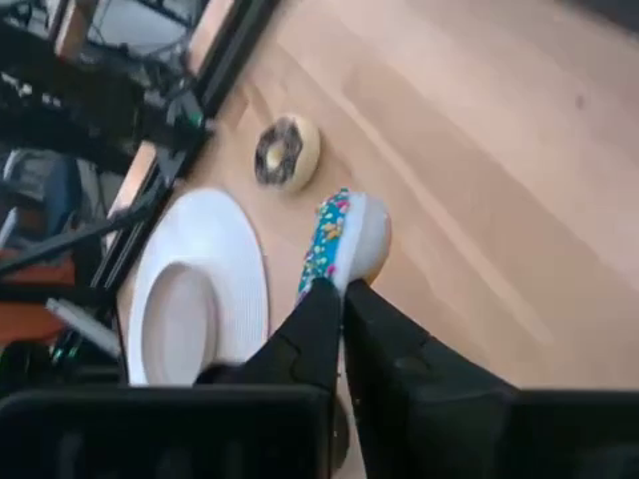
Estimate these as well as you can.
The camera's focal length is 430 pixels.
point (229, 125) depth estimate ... 58.0 cm
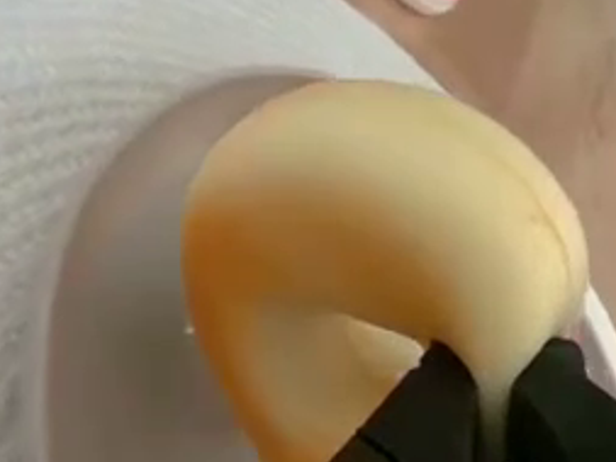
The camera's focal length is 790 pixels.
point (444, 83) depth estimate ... 31.1 cm
